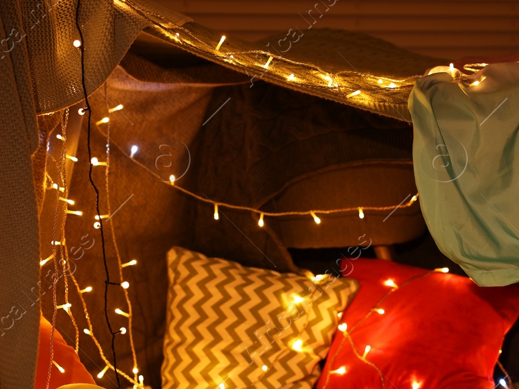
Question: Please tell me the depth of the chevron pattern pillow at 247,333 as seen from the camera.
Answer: 2.77 meters

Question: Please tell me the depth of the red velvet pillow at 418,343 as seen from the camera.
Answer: 2.69 meters

